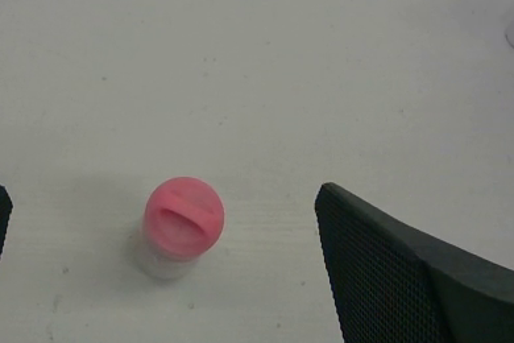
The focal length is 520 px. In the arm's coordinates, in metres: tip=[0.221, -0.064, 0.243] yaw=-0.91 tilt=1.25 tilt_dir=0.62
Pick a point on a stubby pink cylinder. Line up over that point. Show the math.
Stubby pink cylinder: pixel (183, 224)
Where the gripper would land: (134, 301)
Error right in the picture ~ 0.020 m
Error up in the picture ~ 0.025 m
Picture right, in the arm's axes = (cos(yaw), sin(yaw)) = (cos(-0.91), sin(-0.91)) = (0.614, -0.790)
Picture up, in the arm's axes = (-sin(yaw), cos(yaw)) = (0.790, 0.614)
Move = error right * picture right + error up * picture up = 0.020 * (0.614, -0.790) + 0.025 * (0.790, 0.614) = (0.032, 0.000) m
Goal = tip + move = (0.221, -0.064) + (0.032, 0.000) = (0.253, -0.064) m
Length of the move = sqrt(0.032**2 + 0.000**2) = 0.032 m
Lined up already (within 0.02 m)? 0.032 >= 0.02, so no
